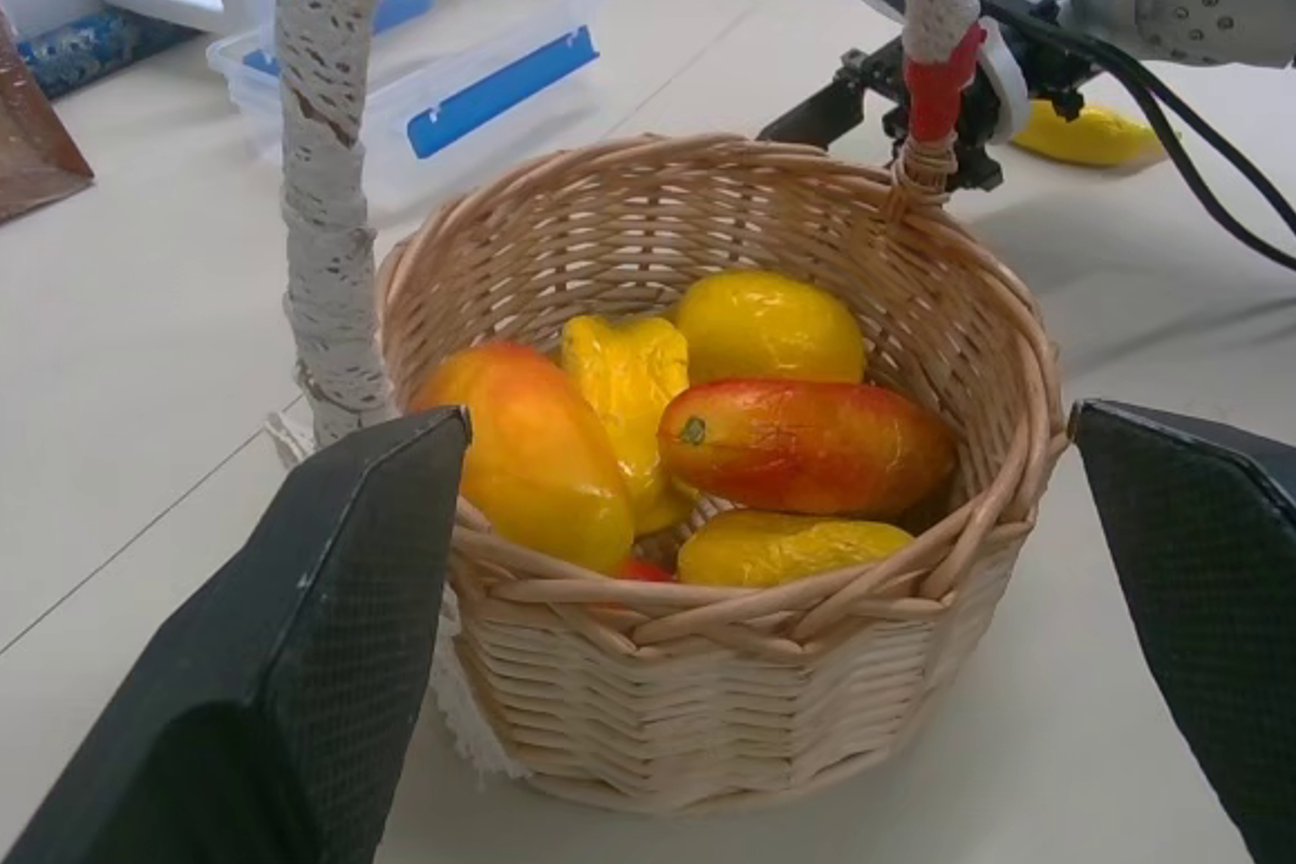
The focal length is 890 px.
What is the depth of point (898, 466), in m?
0.26
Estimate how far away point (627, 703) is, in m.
0.21
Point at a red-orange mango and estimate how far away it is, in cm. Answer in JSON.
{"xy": [806, 444], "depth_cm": 25.2}
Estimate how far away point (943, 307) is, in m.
0.28
